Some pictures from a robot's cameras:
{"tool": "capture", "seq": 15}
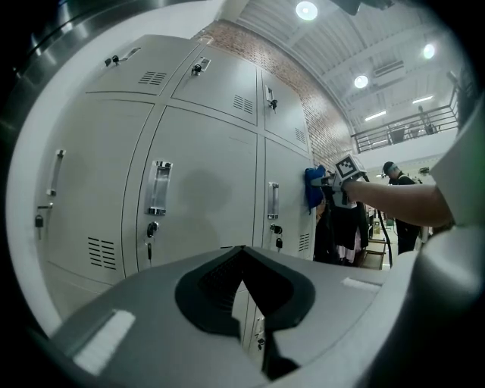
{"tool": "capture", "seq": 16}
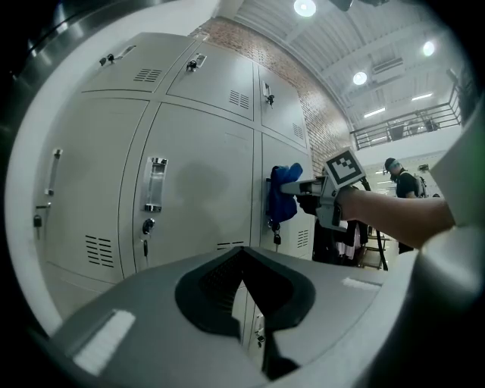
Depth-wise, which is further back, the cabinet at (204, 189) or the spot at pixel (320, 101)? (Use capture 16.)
the spot at pixel (320, 101)
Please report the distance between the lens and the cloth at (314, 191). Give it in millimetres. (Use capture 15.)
406 millimeters
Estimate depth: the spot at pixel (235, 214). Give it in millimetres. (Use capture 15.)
268 millimeters
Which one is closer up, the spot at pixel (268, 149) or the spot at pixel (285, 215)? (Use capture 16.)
the spot at pixel (285, 215)
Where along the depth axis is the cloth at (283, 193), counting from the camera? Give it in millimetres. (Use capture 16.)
280 millimeters
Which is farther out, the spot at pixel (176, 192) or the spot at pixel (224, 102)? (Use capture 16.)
the spot at pixel (224, 102)
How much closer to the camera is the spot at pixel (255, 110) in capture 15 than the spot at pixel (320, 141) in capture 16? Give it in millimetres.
1579 millimeters
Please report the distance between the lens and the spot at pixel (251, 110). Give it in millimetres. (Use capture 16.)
329 millimeters
